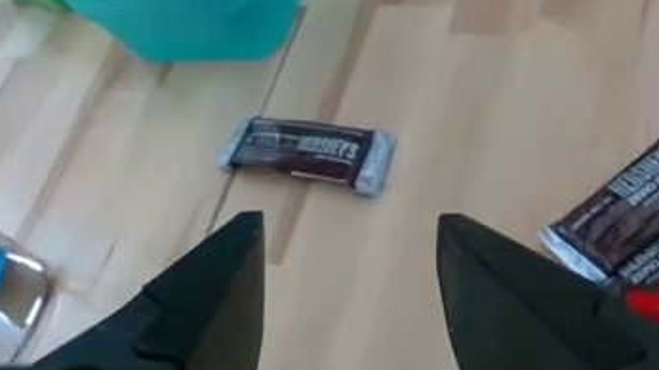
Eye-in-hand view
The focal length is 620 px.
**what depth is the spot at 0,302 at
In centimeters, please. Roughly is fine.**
33 cm

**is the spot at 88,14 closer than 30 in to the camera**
yes

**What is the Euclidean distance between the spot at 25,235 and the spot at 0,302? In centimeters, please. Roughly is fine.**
4 cm

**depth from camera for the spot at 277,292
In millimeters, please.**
275 mm

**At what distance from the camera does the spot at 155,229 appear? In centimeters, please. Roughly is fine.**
32 cm

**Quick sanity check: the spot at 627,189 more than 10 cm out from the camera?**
yes

